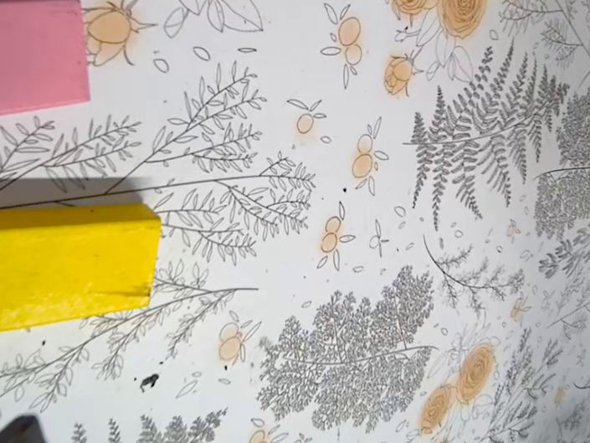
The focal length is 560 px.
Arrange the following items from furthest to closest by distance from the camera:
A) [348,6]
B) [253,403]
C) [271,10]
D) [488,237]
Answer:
[488,237]
[253,403]
[348,6]
[271,10]

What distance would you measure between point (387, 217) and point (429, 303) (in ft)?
0.240

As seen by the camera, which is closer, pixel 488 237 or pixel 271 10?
pixel 271 10

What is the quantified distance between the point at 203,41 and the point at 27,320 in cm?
10.0

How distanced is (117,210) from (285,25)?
0.296 feet

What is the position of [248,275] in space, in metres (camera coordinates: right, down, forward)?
(-0.019, 0.019, 0.245)

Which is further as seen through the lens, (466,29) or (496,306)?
(496,306)

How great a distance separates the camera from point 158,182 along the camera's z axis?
0.204 m

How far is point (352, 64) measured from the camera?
9.51 inches

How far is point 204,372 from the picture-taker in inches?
9.73

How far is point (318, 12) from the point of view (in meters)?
0.221

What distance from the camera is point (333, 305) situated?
285 mm

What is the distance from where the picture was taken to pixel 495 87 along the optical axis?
0.313m

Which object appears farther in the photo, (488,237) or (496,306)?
(496,306)

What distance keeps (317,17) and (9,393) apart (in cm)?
16.5

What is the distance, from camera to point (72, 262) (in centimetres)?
17.9

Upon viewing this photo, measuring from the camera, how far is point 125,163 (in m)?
0.194

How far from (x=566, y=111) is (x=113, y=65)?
31.4 centimetres

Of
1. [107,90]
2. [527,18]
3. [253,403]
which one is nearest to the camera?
[107,90]

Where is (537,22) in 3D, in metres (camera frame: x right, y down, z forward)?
(0.146, -0.112, 0.320)

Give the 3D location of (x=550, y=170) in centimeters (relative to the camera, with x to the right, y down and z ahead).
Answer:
(17.6, -3.4, 38.3)

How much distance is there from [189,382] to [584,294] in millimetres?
370

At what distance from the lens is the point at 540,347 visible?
1.493ft
